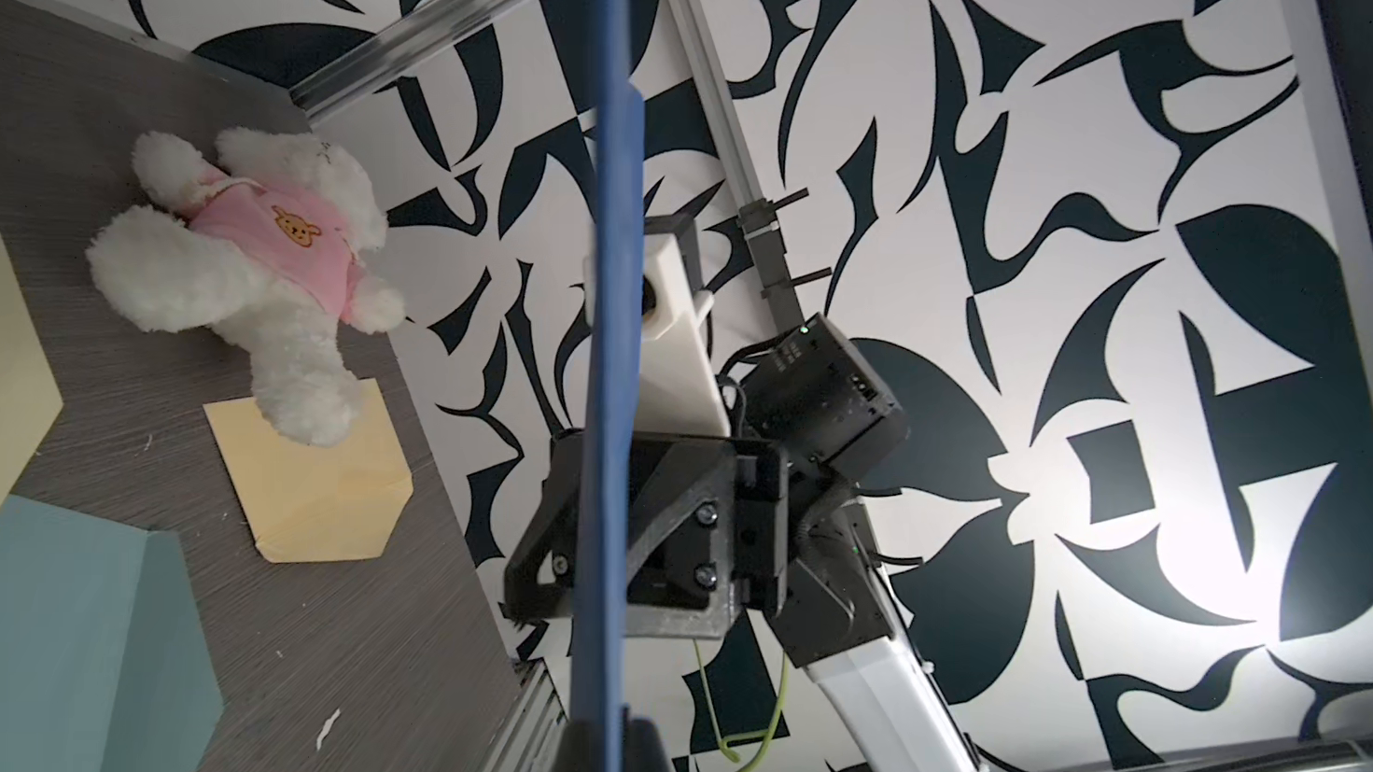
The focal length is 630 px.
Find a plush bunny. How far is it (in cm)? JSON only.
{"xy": [255, 268], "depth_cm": 47.0}
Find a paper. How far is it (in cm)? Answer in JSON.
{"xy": [323, 501], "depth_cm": 56.1}
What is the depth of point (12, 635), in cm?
33.2
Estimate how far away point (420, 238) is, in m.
0.795
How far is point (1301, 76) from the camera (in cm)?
57.0
